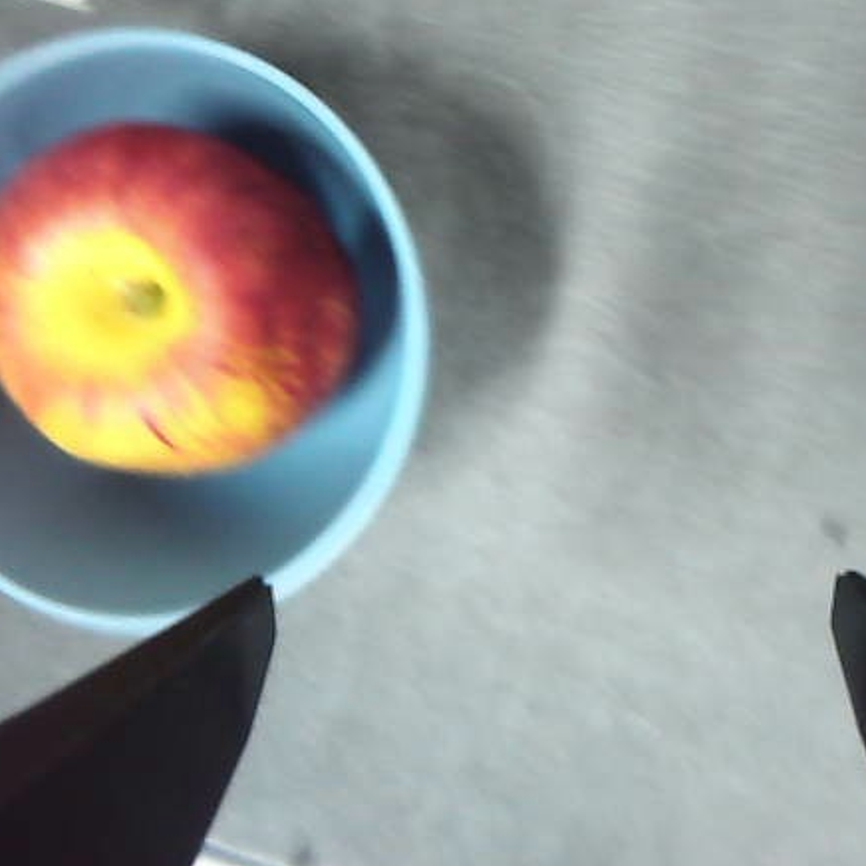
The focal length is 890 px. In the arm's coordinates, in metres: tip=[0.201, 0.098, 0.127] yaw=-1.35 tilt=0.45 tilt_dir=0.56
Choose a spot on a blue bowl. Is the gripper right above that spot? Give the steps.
Blue bowl: pixel (98, 549)
Going straight down, the gripper lands at: (621, 526)
Error right in the image ≈ -0.116 m
Error up in the image ≈ -0.004 m
Image right, in the arm's axes = (cos(yaw), sin(yaw)) = (cos(-1.35), sin(-1.35)) = (0.219, -0.976)
Image up, in the arm's axes = (-sin(yaw), cos(yaw)) = (0.976, 0.219)
Move = error right · image right + error up · image up = -0.116 · (0.219, -0.976) + (-0.004) · (0.976, 0.219) = (-0.029, 0.112) m
New position = tip + move = (0.201, 0.098) + (-0.029, 0.112) = (0.172, 0.210) m
Length of the move = √((-0.029)² + 0.112²) = 0.116 m
Lined up (within 0.02 m)? 0.116 ≥ 0.02, so no
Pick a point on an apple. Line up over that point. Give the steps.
Apple: pixel (169, 312)
Going straight down, the gripper lands at: (621, 526)
Error right in the image ≈ -0.083 m
Error up in the image ≈ 0.046 m
Image right, in the arm's axes = (cos(yaw), sin(yaw)) = (cos(-1.35), sin(-1.35)) = (0.219, -0.976)
Image up, in the arm's axes = (-sin(yaw), cos(yaw)) = (0.976, 0.219)
Move = error right · image right + error up · image up = -0.083 · (0.219, -0.976) + 0.046 · (0.976, 0.219) = (0.027, 0.091) m
New position = tip + move = (0.201, 0.098) + (0.027, 0.091) = (0.228, 0.189) m
Length of the move = √(0.027² + 0.091²) = 0.095 m
Lined up before moving (within 0.02 m)? 0.095 ≥ 0.02, so no
